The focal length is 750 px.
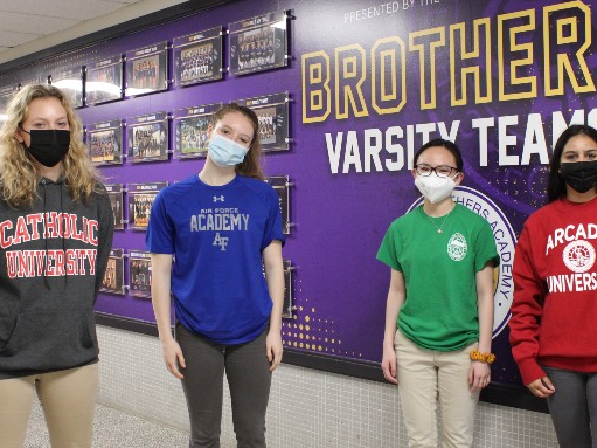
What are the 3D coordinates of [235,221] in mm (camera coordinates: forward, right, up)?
(2636, -222, 8)

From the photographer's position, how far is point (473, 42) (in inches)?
116

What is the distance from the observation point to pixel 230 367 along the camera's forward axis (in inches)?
104

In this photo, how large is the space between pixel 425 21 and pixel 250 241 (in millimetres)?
1234

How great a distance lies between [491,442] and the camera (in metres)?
2.94

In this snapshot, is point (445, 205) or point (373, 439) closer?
point (445, 205)

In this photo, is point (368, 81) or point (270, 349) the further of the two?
point (368, 81)

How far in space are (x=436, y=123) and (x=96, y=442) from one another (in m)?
2.60

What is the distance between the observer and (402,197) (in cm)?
322

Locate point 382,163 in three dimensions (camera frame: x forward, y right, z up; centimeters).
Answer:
(330, 37, 27)

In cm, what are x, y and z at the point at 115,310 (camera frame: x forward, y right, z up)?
(504, -123, -58)

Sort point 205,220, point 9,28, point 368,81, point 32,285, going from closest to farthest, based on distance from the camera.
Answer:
point 32,285, point 205,220, point 368,81, point 9,28

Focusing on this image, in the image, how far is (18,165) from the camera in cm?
216

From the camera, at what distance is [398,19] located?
10.5 feet

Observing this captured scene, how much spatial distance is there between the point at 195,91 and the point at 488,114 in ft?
6.62

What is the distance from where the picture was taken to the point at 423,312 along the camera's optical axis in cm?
268

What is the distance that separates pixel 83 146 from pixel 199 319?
0.71m

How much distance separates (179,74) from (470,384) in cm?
268

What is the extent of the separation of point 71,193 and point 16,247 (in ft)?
0.75

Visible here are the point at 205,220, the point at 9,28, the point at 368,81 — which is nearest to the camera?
the point at 205,220

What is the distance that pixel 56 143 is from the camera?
220 centimetres

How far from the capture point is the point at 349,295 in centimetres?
347
